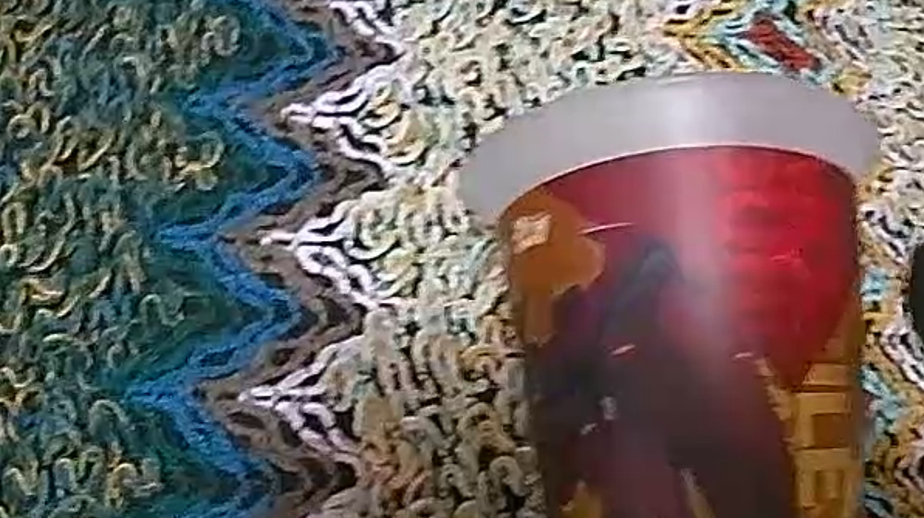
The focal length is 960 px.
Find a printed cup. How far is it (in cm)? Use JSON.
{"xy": [680, 237], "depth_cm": 15.5}
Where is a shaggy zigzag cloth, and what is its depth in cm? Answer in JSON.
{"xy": [53, 237], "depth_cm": 21.0}
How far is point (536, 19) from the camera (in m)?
0.26
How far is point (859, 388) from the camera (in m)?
0.16
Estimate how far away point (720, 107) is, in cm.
15.5
